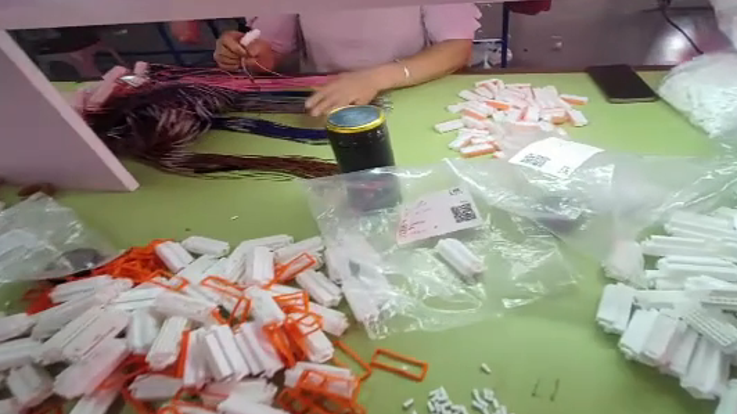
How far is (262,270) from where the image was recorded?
18.54 inches

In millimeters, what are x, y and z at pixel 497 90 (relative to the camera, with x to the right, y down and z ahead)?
(222, -265, 738)

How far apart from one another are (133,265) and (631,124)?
68.9 centimetres

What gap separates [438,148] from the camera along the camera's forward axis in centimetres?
63.7

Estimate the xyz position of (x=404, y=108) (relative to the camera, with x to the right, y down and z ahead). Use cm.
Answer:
(6.2, -22.3, 74.4)

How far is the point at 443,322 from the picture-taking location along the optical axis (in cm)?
41.7

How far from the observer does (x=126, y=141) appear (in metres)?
0.767

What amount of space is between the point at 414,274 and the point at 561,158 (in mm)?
211

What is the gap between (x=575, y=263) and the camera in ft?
1.418

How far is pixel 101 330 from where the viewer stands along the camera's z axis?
0.419 m

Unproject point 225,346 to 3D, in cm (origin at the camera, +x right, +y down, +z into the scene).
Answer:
(-11.5, 14.7, 39.8)

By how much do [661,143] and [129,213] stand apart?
723 mm

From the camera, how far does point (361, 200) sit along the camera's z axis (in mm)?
487

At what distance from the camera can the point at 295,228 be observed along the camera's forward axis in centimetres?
55.8

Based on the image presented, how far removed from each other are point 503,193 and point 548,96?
37.0 centimetres

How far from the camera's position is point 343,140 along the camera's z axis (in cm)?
45.5
